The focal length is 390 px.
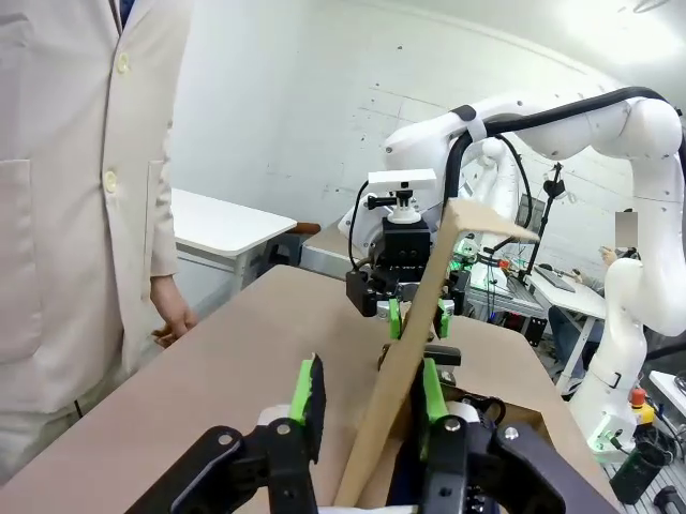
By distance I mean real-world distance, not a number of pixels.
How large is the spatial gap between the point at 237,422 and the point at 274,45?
2648mm

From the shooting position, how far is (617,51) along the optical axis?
2.082m

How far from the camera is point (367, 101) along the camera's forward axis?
117.97 inches

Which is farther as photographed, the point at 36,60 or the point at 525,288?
the point at 525,288

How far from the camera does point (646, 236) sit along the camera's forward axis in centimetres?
55.7

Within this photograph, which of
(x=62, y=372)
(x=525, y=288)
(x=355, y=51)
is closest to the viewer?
(x=62, y=372)

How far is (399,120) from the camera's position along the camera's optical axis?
3012 millimetres

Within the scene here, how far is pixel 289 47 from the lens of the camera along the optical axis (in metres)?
2.643

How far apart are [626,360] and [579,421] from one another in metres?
0.160

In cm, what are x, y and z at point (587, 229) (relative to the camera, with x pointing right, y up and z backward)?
(220.8, 30.8, -304.7)

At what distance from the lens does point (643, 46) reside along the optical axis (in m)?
1.800

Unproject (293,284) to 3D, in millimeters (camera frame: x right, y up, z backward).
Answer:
(-103, -42, -777)

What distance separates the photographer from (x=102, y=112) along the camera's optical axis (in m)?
0.280

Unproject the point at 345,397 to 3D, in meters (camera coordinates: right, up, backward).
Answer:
(0.001, -0.163, -0.455)

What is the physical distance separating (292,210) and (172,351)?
9.559ft

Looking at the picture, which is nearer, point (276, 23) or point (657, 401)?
point (657, 401)

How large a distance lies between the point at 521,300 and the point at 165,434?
175.3cm

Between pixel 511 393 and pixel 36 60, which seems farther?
pixel 511 393

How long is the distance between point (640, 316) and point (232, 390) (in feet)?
2.366

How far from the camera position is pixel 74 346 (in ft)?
1.013

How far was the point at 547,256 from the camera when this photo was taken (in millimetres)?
3152

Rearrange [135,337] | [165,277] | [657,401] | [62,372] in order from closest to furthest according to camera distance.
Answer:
[62,372] < [135,337] < [165,277] < [657,401]

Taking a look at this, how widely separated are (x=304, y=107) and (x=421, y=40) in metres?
1.139
